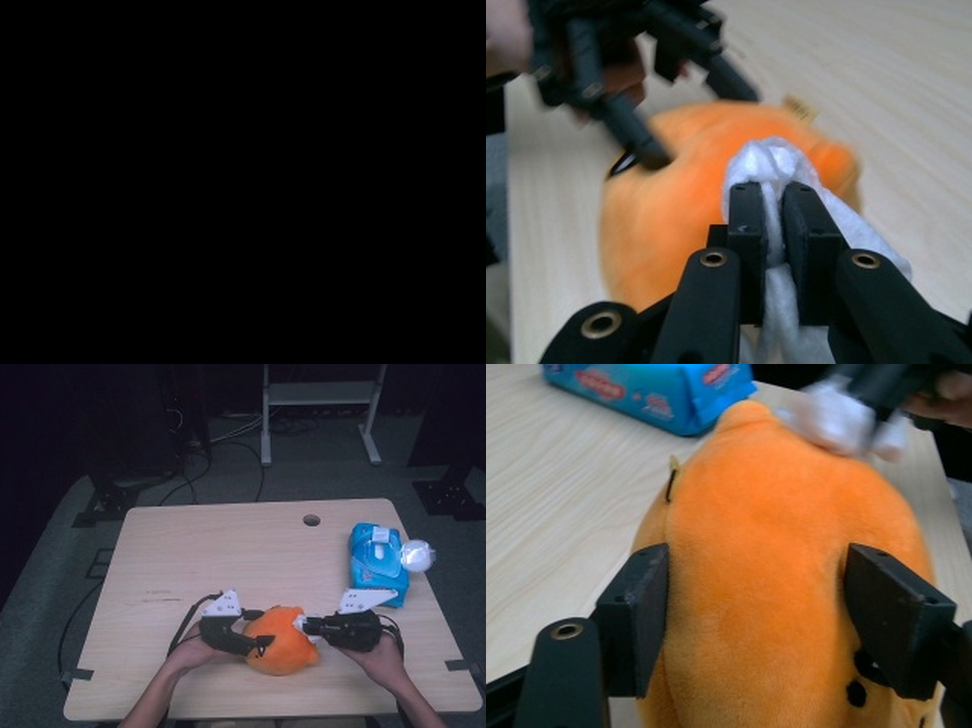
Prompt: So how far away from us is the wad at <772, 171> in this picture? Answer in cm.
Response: 10.2

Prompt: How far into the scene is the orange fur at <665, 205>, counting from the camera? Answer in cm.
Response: 11.5

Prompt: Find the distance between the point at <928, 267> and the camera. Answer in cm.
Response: 18.7

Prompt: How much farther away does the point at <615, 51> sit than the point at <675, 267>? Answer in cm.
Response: 11.0

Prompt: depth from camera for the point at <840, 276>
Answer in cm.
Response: 6.4

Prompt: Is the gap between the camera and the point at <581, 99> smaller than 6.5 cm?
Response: No.

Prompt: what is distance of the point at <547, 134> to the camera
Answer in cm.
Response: 32.3

